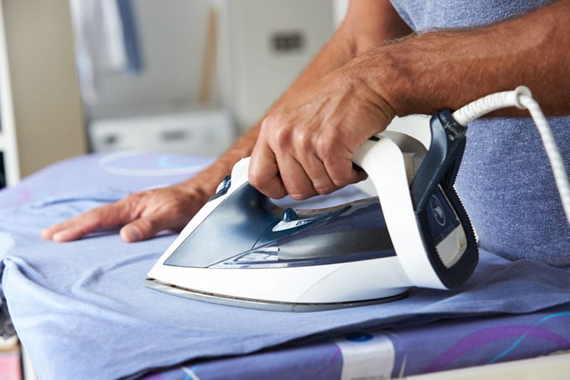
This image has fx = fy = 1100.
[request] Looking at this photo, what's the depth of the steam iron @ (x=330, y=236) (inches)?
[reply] 37.8 inches
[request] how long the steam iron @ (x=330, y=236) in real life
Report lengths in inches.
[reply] 11.0 inches
